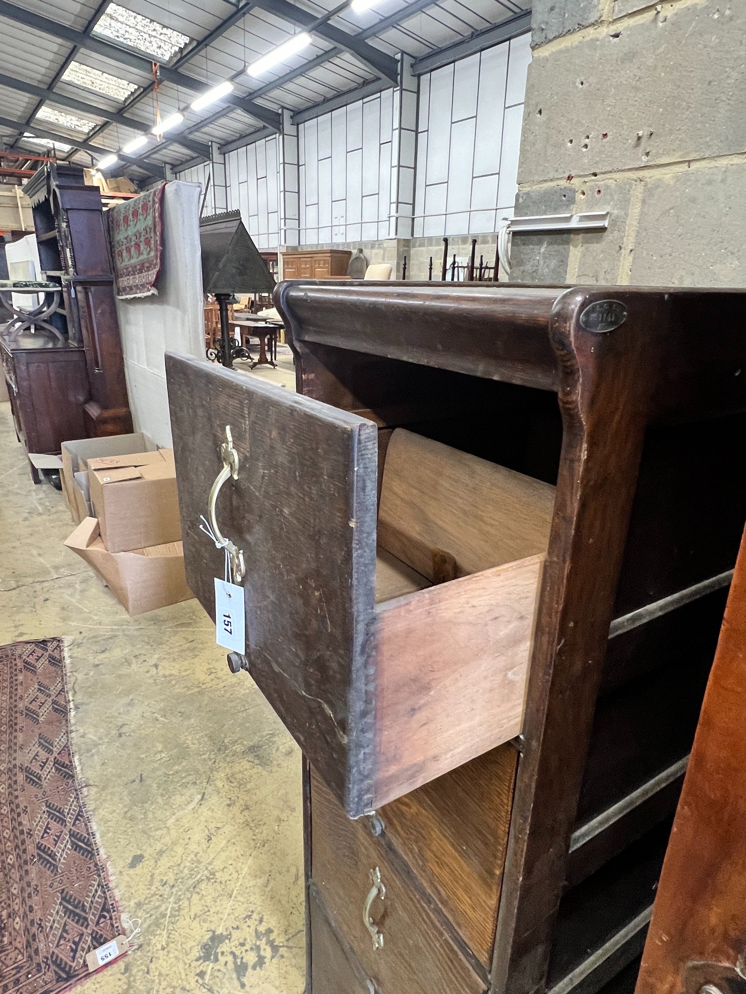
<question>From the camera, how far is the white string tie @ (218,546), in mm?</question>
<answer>705 millimeters</answer>
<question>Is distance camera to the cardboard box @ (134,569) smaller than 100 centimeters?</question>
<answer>No</answer>
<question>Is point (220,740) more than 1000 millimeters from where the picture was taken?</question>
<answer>Yes</answer>
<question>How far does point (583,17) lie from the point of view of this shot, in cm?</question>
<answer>96.2 centimeters</answer>
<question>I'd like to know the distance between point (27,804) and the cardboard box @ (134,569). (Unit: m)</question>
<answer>0.923 meters</answer>
